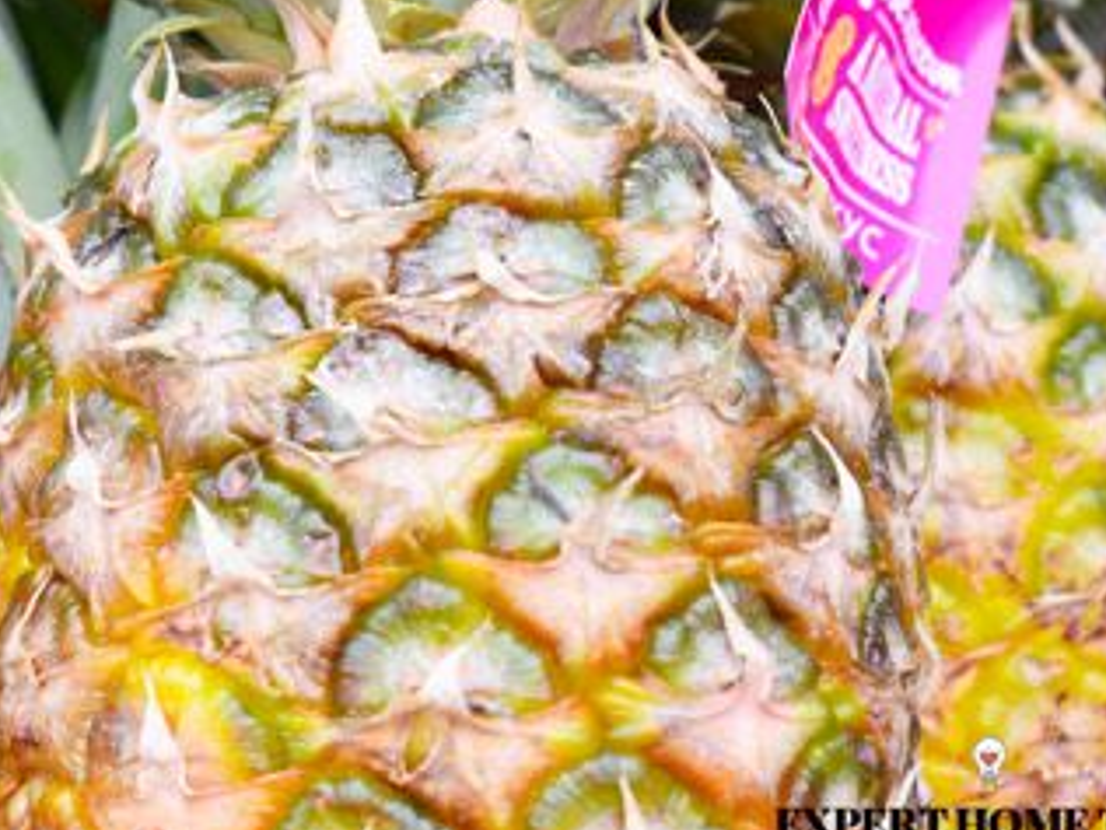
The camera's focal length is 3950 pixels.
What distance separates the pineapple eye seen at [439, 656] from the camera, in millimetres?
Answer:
approx. 485 millimetres
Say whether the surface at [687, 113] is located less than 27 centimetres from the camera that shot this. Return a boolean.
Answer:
false
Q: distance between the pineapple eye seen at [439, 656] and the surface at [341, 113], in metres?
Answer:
approx. 0.074 metres
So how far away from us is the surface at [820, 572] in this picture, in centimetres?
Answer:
approx. 49.2 centimetres
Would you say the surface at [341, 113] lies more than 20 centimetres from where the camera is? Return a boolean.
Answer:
true
